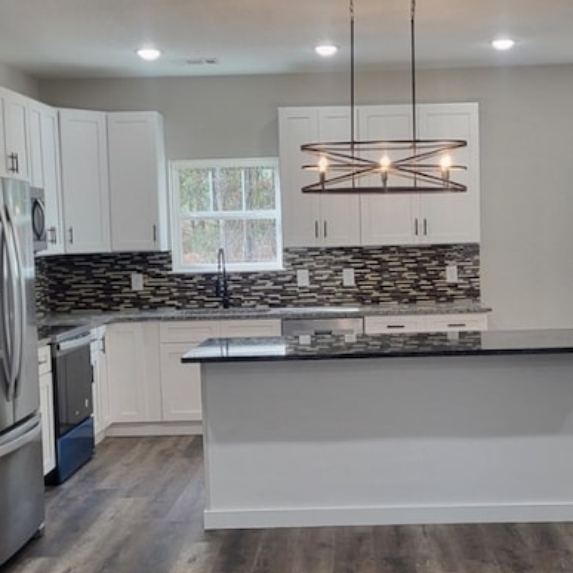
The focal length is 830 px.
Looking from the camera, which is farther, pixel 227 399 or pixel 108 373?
pixel 108 373

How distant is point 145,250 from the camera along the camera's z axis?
20.6 feet

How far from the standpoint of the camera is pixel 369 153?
6042 mm

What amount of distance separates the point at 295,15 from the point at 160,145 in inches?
79.8

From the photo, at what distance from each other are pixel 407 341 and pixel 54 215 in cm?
302

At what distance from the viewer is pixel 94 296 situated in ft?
21.5

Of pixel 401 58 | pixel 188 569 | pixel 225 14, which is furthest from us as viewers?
pixel 401 58

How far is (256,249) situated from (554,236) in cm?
232

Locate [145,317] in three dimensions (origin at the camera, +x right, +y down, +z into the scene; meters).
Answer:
(-0.99, 0.22, 5.96)

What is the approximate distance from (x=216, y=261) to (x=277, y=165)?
0.89 metres

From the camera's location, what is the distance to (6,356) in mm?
3614

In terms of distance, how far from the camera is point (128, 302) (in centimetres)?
656

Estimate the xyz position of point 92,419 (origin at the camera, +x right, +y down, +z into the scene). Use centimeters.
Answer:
(-127, 88, 554)

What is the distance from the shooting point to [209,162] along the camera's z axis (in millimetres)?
6498

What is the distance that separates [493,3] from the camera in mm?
4442

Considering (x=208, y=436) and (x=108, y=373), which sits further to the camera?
(x=108, y=373)

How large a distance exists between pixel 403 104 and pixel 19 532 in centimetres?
405

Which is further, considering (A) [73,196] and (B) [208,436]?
(A) [73,196]

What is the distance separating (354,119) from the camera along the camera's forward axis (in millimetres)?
6018

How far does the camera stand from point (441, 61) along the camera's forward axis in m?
6.03

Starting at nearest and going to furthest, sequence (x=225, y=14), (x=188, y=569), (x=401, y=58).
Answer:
(x=188, y=569), (x=225, y=14), (x=401, y=58)

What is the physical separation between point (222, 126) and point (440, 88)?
170cm

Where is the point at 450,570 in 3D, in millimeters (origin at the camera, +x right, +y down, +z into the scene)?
(680, 1178, 3360)
